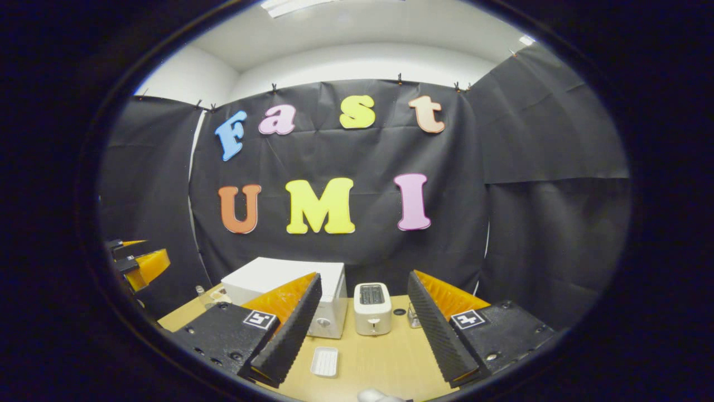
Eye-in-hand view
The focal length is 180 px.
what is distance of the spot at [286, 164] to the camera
89.3 centimeters.

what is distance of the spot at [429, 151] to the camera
87.6 centimeters.

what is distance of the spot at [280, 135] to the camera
88.6 centimeters.

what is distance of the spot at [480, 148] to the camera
82.8 centimeters.

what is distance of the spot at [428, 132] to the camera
88.4 centimeters.

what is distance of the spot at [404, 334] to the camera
47.7 centimeters.

